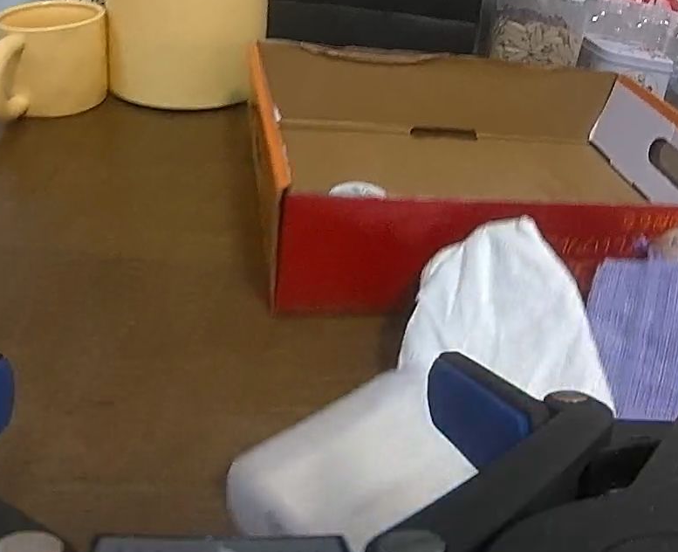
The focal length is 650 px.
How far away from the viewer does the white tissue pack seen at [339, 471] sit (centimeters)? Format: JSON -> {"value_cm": 20.7}
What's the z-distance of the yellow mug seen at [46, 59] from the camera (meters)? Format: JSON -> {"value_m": 0.446}
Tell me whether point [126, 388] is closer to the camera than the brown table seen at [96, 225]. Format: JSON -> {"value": true}
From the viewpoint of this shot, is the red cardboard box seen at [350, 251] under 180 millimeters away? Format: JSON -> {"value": false}
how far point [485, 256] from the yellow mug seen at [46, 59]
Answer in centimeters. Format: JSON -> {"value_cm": 36.7}
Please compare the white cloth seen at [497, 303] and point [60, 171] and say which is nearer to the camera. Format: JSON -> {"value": "white cloth seen at [497, 303]"}
